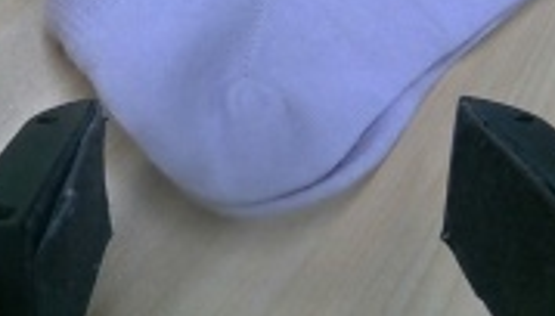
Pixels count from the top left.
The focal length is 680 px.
### Could you work out the distance between point x=327, y=32 and the sock at x=286, y=44? (Use 'can't see it' if it's out of view.)
1.1 cm

### Next, the distance between point x=113, y=41 and point x=351, y=292.
7.2 cm

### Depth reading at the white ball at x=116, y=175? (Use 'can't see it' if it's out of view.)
can't see it

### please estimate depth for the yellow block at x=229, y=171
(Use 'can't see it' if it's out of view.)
can't see it

### I need to know: is point x=134, y=264 over 33 cm from the camera? Answer yes or no.
No

